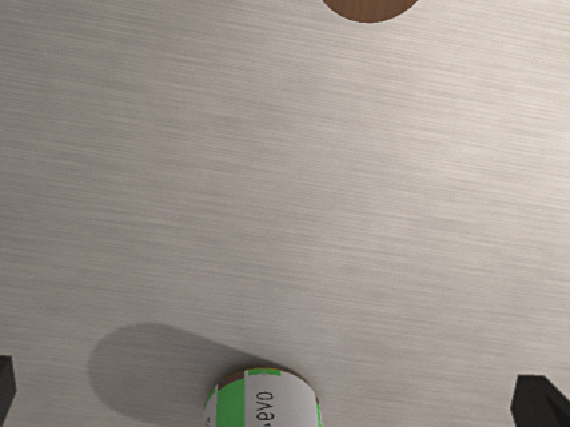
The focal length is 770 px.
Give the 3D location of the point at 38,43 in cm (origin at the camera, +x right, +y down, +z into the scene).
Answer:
(-10.9, -7.5, 33.6)

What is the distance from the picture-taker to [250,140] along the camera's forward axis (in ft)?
1.189

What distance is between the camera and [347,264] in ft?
1.305

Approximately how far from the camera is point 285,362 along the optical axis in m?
0.427

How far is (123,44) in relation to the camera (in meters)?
0.338

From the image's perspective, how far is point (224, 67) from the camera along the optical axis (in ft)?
1.131

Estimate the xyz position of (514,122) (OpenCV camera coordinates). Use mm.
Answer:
(108, -43, 363)

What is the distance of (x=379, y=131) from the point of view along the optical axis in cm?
36.3

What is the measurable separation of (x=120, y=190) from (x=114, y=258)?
0.129 ft

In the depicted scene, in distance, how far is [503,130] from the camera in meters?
0.365

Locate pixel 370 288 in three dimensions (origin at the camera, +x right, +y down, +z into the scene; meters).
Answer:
(0.045, 0.039, 0.406)

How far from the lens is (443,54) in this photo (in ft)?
1.135

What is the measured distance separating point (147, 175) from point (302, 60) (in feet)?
0.304

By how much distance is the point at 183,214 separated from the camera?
0.380 metres
